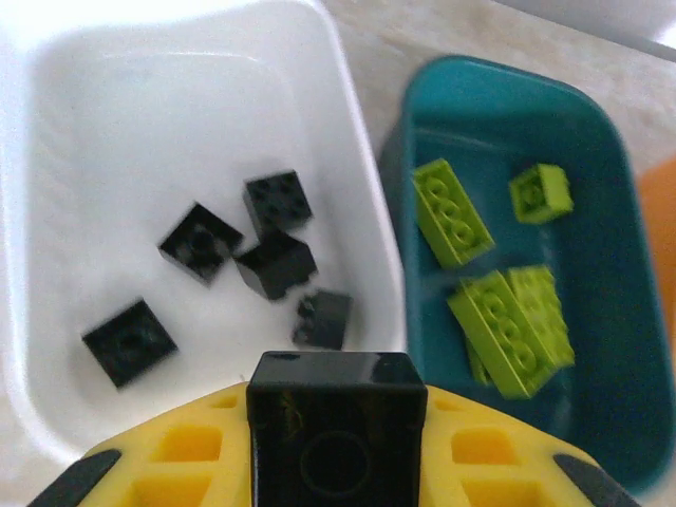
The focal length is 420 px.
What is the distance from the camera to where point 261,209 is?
0.235 meters

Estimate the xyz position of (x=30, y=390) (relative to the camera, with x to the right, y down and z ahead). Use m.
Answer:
(-0.108, 0.048, 0.147)

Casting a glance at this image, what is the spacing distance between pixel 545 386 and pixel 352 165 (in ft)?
0.647

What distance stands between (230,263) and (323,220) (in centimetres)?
6.2

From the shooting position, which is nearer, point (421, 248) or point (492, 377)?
point (492, 377)

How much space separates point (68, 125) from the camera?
22.8 cm

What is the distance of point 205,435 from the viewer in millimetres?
69

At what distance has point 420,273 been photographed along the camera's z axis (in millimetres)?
271

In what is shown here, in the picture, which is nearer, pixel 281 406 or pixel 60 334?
pixel 281 406

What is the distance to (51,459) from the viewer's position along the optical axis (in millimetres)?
195

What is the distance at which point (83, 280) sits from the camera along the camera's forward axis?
0.692ft

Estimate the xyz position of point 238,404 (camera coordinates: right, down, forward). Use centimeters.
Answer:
(-1.8, 2.9, 8.1)

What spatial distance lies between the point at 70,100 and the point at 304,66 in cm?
13.5

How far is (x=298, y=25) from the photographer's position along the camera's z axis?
0.784 ft

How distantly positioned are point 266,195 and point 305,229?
0.113ft

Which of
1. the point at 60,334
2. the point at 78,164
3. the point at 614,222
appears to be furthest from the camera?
the point at 614,222

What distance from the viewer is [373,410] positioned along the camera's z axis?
68 mm

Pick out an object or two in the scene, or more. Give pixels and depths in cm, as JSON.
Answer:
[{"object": "black lego", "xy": [336, 449], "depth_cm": 6.7}, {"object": "white tub", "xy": [137, 116], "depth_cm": 24.6}, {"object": "teal tub", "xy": [618, 317], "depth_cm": 25.7}]
